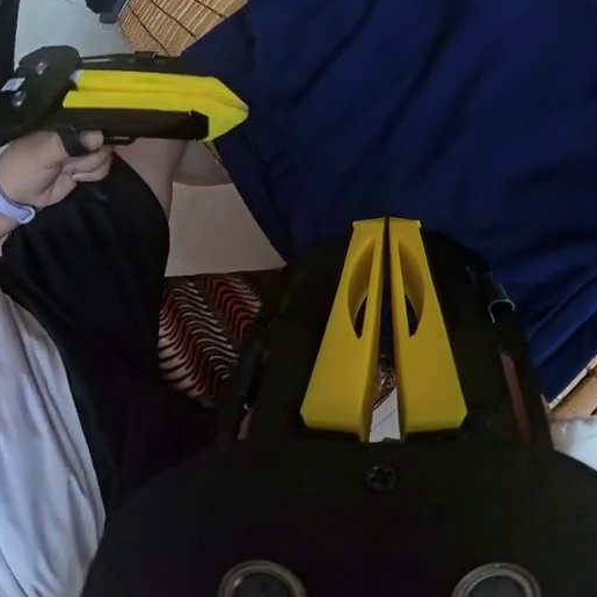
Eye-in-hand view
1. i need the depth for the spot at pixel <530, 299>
I'd estimate 16.5 centimeters.
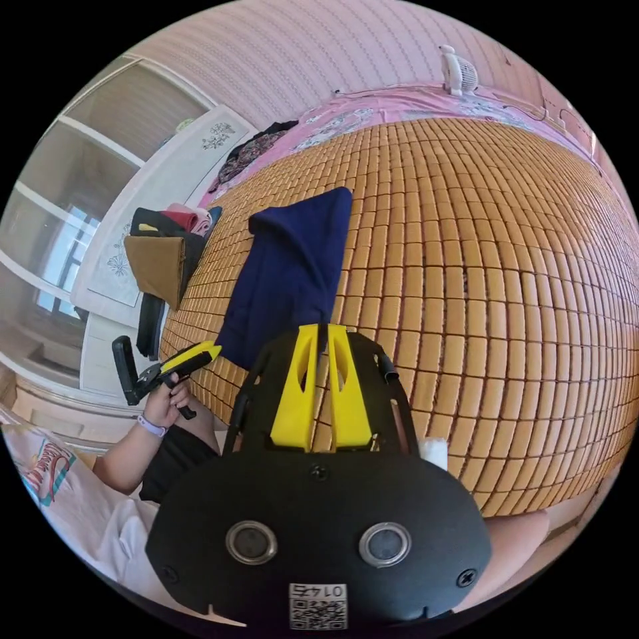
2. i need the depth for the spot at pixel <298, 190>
I'd estimate 37.4 centimeters.
